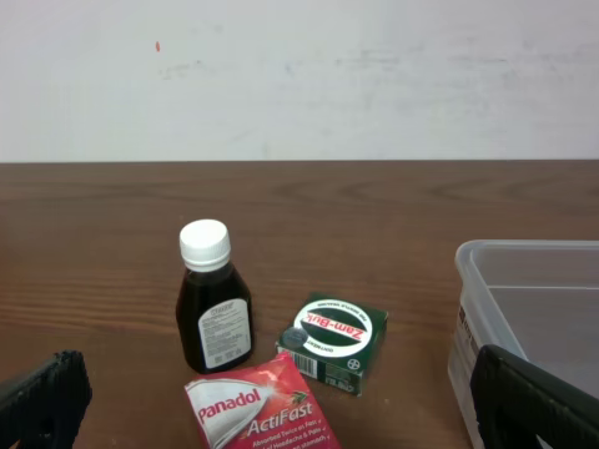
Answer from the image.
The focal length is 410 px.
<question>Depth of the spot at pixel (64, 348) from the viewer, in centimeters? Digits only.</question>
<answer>30.4</answer>
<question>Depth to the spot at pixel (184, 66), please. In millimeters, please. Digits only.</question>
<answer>544</answer>
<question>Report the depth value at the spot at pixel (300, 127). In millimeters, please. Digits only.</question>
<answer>588</answer>
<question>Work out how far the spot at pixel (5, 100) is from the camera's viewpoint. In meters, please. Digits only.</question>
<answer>0.570</answer>
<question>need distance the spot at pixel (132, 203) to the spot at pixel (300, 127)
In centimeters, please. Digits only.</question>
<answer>25.5</answer>
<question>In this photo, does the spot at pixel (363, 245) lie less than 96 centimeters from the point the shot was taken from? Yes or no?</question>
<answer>yes</answer>
